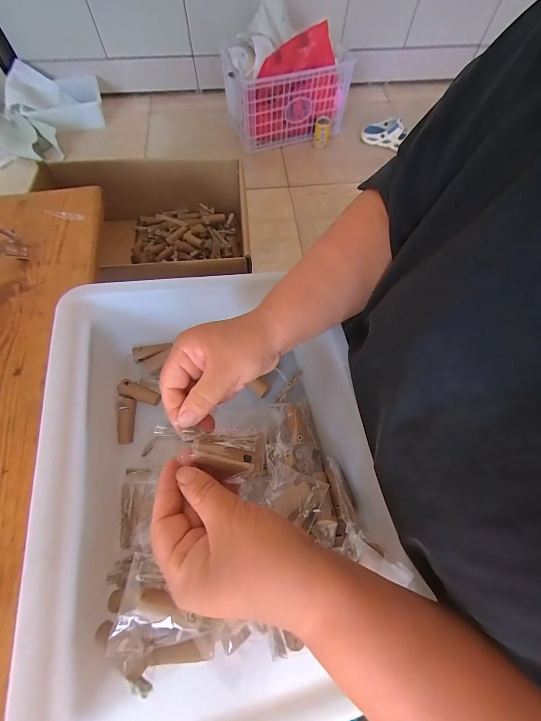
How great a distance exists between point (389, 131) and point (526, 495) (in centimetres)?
159.6

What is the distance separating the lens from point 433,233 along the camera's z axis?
20.3cm

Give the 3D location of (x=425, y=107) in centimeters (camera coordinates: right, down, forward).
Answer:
(70.7, -115.6, 130.5)

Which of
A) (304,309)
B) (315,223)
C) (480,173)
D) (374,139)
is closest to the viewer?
(480,173)

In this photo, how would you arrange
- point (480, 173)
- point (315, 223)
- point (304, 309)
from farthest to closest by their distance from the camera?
point (315, 223)
point (304, 309)
point (480, 173)

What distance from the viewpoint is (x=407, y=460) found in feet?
0.636

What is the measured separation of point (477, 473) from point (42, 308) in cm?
42.0

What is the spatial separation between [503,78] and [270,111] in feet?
4.353

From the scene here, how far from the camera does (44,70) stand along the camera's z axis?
4.260 feet

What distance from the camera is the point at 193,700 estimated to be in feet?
0.652

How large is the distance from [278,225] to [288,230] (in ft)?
0.145

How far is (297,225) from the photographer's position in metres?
1.081

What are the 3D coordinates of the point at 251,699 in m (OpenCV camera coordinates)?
(-0.013, 0.237, 0.200)

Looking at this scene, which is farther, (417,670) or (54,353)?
(54,353)

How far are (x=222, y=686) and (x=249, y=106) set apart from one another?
1.555m

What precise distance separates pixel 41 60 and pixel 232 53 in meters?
0.861

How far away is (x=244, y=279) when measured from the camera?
0.331 m

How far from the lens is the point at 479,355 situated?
0.167 m

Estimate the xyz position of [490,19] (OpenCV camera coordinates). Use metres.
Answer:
(1.101, -1.711, 1.433)

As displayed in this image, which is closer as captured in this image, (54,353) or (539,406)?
(539,406)

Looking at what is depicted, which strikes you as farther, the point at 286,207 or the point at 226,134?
the point at 226,134

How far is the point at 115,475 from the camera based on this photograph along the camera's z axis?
0.332 metres

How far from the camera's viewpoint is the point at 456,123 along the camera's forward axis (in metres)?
0.191
